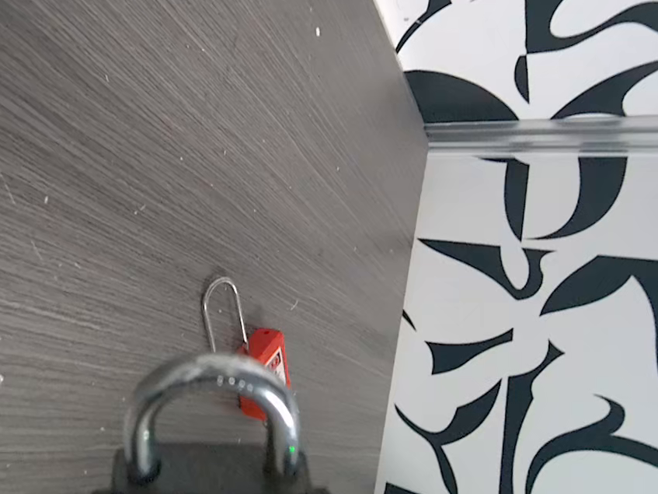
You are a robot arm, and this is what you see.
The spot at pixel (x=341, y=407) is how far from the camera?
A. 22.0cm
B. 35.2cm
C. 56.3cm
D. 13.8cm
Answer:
C
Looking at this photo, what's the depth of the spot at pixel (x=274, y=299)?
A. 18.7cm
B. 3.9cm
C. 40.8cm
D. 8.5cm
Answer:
C
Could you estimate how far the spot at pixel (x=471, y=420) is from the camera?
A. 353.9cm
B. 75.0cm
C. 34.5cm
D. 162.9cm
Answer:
B
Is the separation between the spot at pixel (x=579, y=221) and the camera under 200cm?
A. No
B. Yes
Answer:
B
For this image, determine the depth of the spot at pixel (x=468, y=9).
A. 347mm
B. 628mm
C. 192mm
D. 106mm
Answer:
B
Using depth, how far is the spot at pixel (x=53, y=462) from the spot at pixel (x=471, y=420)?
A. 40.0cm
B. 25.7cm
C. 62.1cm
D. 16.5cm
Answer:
C
